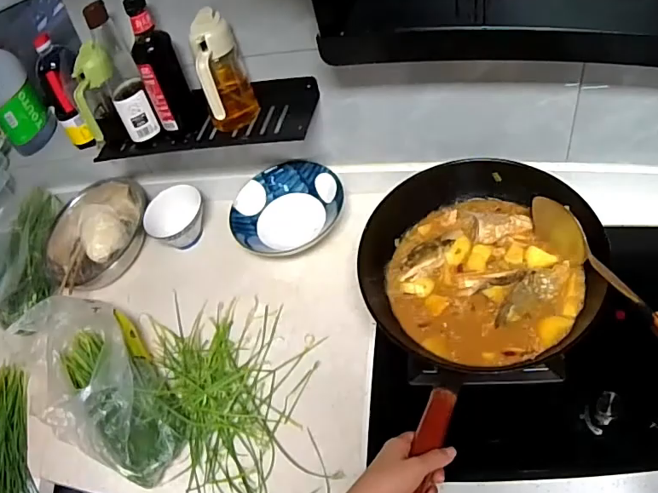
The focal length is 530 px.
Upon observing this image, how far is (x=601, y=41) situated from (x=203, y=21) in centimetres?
56.9

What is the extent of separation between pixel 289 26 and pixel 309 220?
0.337 m

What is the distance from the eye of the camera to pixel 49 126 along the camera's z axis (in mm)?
1122

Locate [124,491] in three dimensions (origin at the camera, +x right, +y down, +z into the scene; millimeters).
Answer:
(-350, 374, 732)

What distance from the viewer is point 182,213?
0.924 m

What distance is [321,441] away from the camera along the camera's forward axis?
72.0cm

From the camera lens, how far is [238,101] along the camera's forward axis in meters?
0.804

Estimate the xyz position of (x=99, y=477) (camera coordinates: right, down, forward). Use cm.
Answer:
(-41.5, 37.5, 77.6)

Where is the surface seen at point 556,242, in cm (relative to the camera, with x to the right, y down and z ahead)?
(31.8, -0.7, 68.8)

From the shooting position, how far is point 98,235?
3.323ft

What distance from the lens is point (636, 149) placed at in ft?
2.573

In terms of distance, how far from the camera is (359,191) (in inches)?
38.83

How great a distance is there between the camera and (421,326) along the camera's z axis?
0.676m

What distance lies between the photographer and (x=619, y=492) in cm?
57.1
